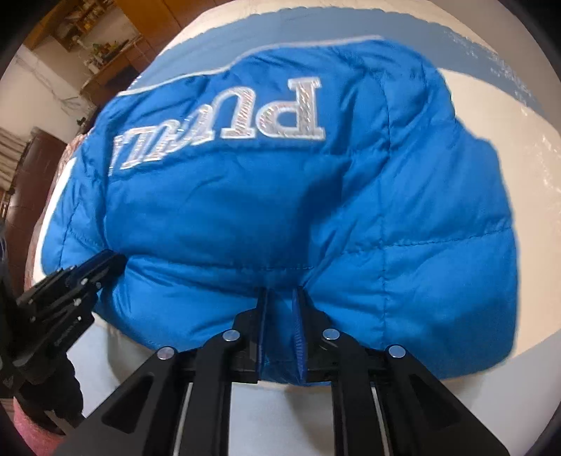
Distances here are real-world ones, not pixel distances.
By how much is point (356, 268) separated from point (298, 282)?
34 mm

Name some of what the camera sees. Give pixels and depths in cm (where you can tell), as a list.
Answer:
- bed cover (526,147)
- jacket (298,210): 11.9 cm

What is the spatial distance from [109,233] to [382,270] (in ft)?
0.716

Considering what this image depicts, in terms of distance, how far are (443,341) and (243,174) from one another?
154 millimetres

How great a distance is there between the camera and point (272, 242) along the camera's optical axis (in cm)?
12.1

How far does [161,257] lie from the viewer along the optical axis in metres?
0.136

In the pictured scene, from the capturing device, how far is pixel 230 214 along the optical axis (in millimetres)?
123

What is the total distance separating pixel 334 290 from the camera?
4.47 inches

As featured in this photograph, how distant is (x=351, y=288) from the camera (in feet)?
0.361

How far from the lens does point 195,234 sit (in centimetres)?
12.6

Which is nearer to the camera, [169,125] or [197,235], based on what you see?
[197,235]

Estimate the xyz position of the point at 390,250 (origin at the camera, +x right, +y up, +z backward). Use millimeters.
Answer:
(60, -7, -107)

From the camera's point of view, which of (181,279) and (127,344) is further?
(127,344)

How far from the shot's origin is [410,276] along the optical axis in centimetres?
10.0

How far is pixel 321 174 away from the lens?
117mm

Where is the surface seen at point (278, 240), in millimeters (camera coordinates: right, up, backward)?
(-1, -2, -121)

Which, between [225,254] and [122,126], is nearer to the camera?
[225,254]

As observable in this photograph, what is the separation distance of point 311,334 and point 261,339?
0.020 metres
